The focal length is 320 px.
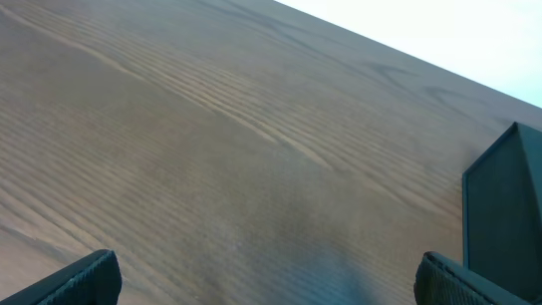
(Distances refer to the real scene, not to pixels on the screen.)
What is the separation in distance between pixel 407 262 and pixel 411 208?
2.41 inches

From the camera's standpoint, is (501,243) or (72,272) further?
(501,243)

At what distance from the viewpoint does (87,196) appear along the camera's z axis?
0.817 ft

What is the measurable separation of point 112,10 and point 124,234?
0.358 meters

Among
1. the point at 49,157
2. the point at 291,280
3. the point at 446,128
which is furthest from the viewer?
the point at 446,128

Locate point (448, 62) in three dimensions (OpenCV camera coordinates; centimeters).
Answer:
(31.2, -15.8, 56.9)

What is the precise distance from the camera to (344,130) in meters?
0.375

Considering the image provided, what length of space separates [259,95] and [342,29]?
0.284 m

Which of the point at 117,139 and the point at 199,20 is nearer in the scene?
the point at 117,139

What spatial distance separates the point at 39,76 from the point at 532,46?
2.252 ft

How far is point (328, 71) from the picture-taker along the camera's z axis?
463mm

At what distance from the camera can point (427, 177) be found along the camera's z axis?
1.150 feet

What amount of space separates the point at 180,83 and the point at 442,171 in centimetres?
31.3

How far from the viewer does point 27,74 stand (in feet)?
1.072

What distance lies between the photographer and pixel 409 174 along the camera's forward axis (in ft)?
1.138

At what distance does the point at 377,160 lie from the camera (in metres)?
0.350

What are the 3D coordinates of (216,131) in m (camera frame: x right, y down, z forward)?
(-0.055, -0.022, 0.329)

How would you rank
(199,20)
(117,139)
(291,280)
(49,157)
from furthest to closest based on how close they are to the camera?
(199,20) → (117,139) → (49,157) → (291,280)

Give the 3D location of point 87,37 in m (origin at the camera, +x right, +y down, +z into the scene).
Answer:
(-0.227, -0.142, 0.393)

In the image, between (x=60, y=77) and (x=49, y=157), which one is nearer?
(x=49, y=157)

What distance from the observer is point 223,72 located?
0.404m

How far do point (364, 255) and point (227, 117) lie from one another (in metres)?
0.192

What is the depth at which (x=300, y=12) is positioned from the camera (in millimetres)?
591
